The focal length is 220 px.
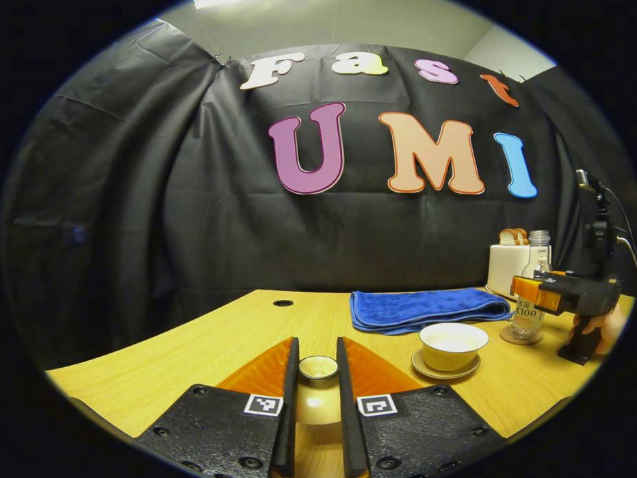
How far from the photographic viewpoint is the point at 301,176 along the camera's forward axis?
2.184 feet

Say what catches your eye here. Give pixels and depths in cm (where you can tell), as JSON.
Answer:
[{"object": "table", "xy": [209, 343], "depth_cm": 28.0}, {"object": "teacup lid", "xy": [318, 394]}]

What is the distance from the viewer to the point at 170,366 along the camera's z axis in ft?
0.614

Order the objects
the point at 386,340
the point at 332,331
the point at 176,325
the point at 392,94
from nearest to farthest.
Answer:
1. the point at 386,340
2. the point at 332,331
3. the point at 176,325
4. the point at 392,94

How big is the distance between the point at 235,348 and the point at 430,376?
0.890ft

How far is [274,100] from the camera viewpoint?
68.4 centimetres

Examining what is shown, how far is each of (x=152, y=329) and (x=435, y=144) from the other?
3.606ft

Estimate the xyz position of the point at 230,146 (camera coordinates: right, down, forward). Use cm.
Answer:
(-31.5, -37.6, 68.8)

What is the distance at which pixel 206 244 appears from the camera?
2.052ft

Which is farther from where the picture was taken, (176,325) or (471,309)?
(176,325)

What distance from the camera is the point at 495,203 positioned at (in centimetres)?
56.9

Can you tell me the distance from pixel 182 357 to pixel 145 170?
1.908 ft

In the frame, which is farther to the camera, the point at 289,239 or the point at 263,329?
the point at 289,239

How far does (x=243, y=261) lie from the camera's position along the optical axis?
710 mm

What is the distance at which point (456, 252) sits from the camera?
0.612 m

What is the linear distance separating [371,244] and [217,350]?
534 mm

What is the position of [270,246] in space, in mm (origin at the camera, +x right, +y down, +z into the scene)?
(-155, 26, 703)

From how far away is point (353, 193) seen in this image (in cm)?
65.3
